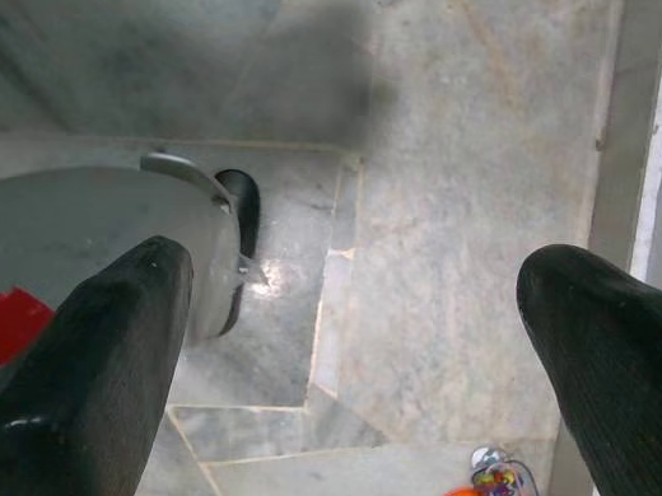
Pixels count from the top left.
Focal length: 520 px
**Question:** How far is the baseboard at (653, 122) from me, looking through this camera? A rough figure will do. Reply in plain English.
**Answer:** Its depth is about 0.56m.

**Question:** Which lies at the greater depth: point (380, 398) or point (592, 471)? Reply in plain English.
**Answer:** Point (380, 398) is further away.

**Question:** Verify: point (450, 5) has smaller depth from the camera than point (88, 290). Return a boolean.
**Answer:** false

**Question:** Point (70, 350) closer than point (448, 391)? Return a boolean.
**Answer:** true

